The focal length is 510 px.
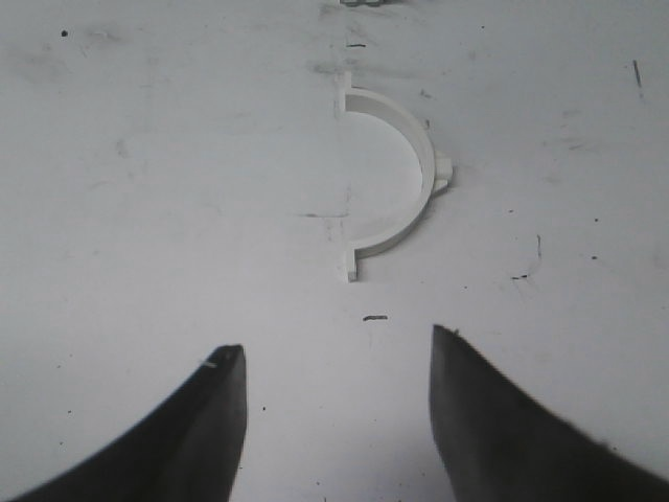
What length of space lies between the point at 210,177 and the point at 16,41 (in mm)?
205

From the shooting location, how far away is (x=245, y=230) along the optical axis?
353 millimetres

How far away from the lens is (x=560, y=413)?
0.31 metres

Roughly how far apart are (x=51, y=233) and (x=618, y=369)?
376 millimetres

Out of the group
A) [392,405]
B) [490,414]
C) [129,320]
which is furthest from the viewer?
[129,320]

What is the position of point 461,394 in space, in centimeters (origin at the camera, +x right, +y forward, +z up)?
(2.4, 9.5, -2.9)

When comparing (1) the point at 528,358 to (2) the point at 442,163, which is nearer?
(1) the point at 528,358

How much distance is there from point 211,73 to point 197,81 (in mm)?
13

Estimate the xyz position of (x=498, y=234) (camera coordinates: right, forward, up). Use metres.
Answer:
(0.112, 0.346, 0.003)

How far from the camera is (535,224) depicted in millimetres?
348

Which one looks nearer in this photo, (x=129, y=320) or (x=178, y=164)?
(x=129, y=320)

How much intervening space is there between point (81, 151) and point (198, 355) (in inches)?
6.92

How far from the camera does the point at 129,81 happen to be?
39.7cm

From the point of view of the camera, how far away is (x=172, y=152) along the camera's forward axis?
0.38 m

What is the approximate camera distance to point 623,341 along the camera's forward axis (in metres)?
0.32

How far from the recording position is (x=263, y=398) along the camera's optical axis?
31.4 centimetres

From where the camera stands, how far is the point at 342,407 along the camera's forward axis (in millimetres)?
311

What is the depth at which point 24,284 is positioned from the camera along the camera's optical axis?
0.34 m

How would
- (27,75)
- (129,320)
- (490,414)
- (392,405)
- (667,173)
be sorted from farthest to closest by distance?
(27,75) > (667,173) > (129,320) > (392,405) > (490,414)

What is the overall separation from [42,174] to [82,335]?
12.4 centimetres

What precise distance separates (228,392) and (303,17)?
0.38 meters

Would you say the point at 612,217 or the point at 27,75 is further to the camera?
the point at 27,75

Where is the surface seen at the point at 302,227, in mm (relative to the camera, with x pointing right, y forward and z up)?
(-20, 352, 8)
